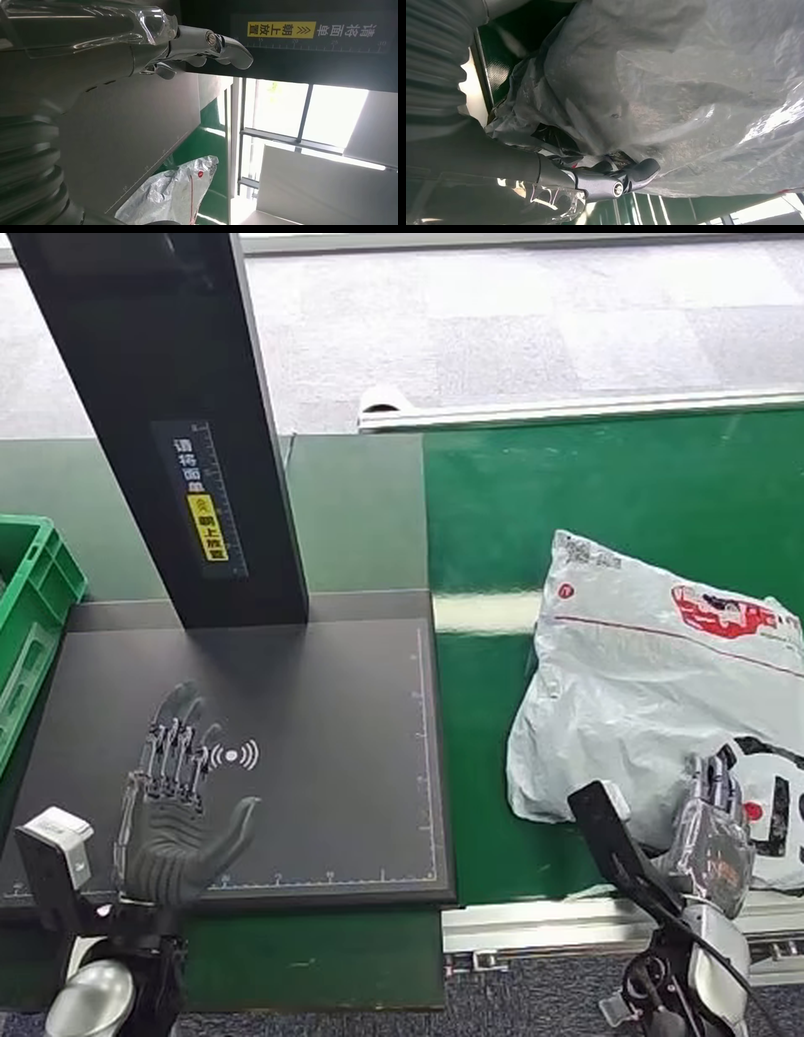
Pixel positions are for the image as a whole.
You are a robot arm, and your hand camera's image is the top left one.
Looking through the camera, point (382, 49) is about 25.7cm away.
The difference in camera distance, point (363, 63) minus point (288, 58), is -4.7cm.
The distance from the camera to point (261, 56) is 33.8cm.
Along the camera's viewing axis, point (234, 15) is 33.1cm out.
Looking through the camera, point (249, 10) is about 31.6cm away.
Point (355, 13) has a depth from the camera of 25.4cm.
